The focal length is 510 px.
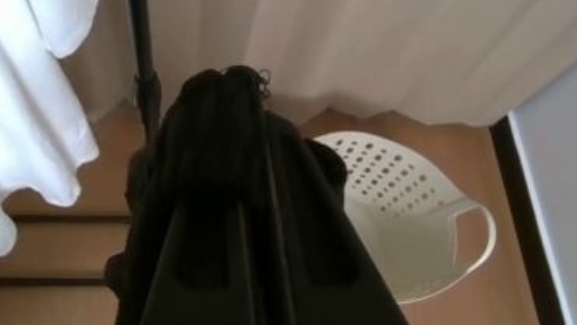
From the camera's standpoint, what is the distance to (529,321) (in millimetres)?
1444

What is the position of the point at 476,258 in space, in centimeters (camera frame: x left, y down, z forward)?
(-41.5, 21.6, 121.4)

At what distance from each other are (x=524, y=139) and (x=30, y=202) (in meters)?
1.414

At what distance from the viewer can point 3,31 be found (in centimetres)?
54.3

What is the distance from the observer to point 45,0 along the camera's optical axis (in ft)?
1.824

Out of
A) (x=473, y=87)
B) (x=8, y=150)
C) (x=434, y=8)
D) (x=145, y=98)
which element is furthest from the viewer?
(x=473, y=87)

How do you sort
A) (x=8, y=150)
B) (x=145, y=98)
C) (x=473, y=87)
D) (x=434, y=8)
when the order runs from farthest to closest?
(x=473, y=87), (x=434, y=8), (x=8, y=150), (x=145, y=98)

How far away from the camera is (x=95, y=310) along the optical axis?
1205 mm

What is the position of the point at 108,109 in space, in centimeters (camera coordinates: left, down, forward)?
(52.4, -15.4, 140.7)

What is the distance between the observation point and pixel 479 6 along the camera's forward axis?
113.7 cm

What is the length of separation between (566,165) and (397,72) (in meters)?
0.498

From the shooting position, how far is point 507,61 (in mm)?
1358

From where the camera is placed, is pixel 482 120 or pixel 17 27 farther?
pixel 482 120

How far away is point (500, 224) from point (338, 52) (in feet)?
2.331

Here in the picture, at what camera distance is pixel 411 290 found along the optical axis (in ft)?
3.994

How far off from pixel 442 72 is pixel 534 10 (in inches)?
10.52

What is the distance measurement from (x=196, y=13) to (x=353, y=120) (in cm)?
68.8

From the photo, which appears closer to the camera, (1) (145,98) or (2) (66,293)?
(1) (145,98)

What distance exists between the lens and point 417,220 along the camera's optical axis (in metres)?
1.348

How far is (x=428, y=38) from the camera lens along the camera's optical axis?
48.20 inches

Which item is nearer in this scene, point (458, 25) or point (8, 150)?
point (8, 150)

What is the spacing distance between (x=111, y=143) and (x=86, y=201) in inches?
7.27

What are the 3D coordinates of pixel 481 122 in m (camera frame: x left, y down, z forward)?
(-0.595, -0.129, 1.689)
